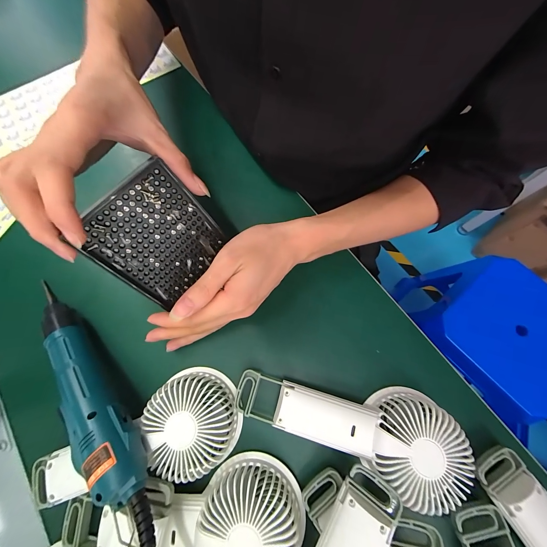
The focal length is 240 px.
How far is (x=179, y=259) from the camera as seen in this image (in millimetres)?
223

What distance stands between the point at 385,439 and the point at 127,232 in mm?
272

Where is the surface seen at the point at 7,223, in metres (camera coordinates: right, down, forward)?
(-0.348, -0.066, 0.314)

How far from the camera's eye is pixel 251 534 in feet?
0.585

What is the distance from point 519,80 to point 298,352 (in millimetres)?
274

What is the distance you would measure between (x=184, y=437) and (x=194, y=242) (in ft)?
0.551

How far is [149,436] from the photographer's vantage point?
0.203 meters

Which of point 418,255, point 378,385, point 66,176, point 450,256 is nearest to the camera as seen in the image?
point 66,176

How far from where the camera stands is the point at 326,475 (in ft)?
0.690

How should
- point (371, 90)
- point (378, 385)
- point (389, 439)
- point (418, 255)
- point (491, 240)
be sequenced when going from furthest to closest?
1. point (418, 255)
2. point (491, 240)
3. point (378, 385)
4. point (389, 439)
5. point (371, 90)

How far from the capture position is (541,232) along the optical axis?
2.762 feet

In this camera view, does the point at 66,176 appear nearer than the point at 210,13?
Yes

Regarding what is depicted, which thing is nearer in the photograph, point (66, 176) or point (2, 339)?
point (66, 176)

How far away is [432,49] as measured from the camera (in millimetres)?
154

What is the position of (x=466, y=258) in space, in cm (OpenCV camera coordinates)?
(87.3, -6.9, 108.4)

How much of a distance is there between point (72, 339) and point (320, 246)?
25.9cm

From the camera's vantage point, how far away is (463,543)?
19.2 centimetres

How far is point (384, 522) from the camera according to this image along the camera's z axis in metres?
0.170

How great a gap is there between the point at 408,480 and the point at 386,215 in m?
0.230

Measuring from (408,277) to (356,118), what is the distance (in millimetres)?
978

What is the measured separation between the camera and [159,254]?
8.33 inches

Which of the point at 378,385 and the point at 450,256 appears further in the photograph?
the point at 450,256

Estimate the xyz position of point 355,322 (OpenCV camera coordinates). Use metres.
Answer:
(0.094, 0.056, 0.272)
